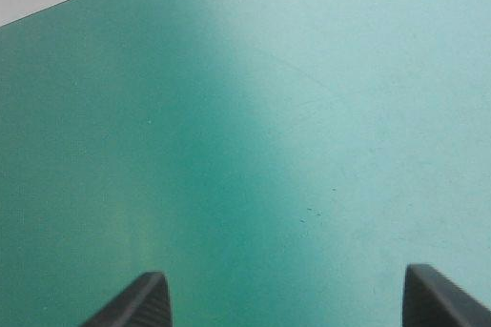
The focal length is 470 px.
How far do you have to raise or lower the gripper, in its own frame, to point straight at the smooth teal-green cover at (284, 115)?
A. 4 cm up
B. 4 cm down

B.

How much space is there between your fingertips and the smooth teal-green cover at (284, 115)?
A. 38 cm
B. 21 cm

A.

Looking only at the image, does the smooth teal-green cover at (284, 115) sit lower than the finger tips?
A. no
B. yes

A.

